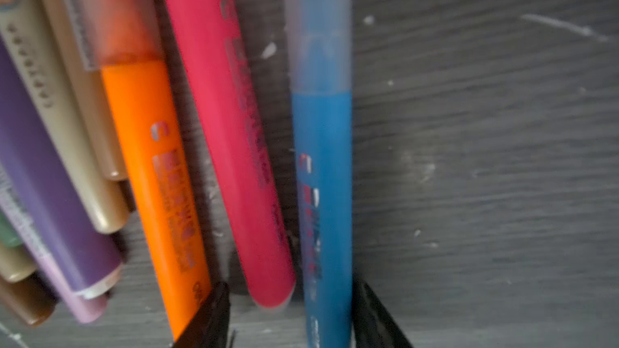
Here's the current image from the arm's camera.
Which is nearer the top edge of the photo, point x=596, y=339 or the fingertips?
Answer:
the fingertips
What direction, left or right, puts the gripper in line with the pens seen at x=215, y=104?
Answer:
left
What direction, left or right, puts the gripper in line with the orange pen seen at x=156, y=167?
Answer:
left
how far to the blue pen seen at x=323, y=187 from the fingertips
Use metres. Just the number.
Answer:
0.049
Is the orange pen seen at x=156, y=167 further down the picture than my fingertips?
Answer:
no
